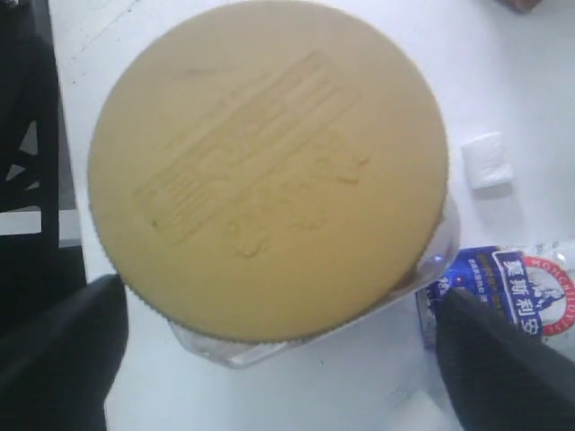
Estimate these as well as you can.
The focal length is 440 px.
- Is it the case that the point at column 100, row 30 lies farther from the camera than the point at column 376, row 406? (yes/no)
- yes
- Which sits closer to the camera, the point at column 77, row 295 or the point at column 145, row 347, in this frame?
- It looks like the point at column 77, row 295 is nearer.
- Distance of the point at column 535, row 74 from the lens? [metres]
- It's roughly 0.278 meters from the lens.
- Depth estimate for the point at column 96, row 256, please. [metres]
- The depth is 0.279 meters.
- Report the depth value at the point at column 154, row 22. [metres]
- About 0.319 meters.
